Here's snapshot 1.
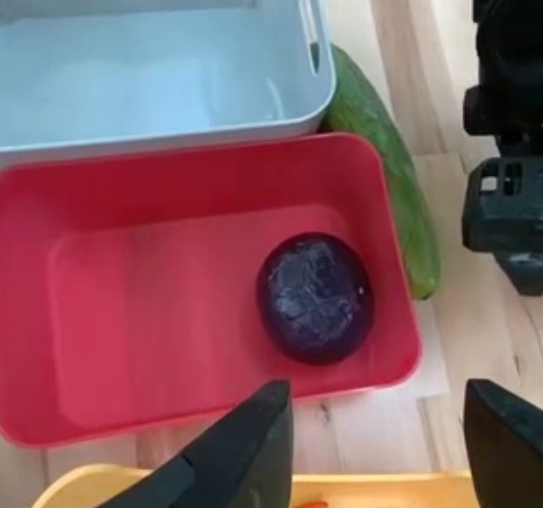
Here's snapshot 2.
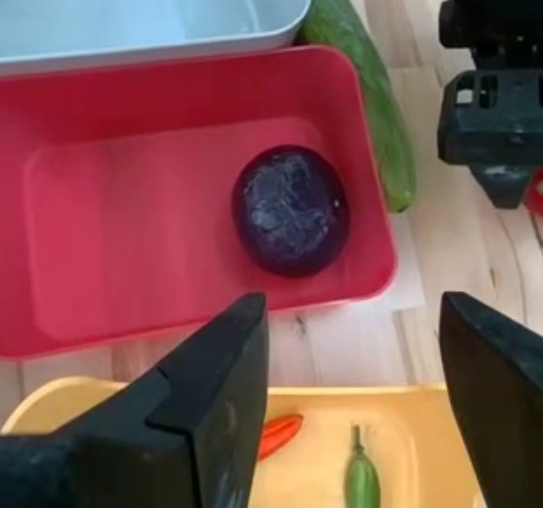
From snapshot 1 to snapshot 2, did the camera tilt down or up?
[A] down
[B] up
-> A
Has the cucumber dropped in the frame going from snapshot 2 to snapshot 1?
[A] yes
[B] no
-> A
